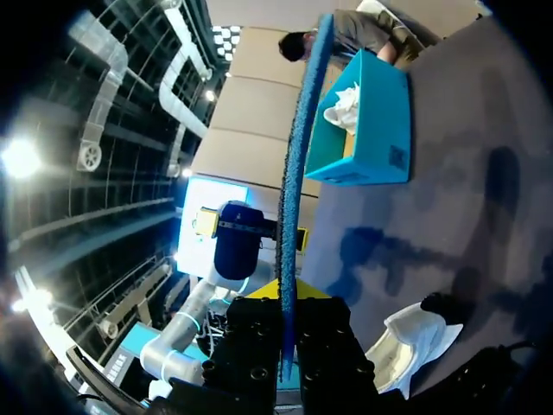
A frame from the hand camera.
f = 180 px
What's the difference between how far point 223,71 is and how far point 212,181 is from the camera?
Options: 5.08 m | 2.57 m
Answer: 2.57 m
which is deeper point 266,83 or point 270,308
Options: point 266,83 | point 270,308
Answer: point 266,83
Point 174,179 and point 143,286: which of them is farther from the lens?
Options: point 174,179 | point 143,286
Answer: point 174,179
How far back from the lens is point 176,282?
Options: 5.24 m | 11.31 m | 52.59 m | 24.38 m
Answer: 5.24 m
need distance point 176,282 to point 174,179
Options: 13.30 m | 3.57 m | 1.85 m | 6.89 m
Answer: 3.57 m
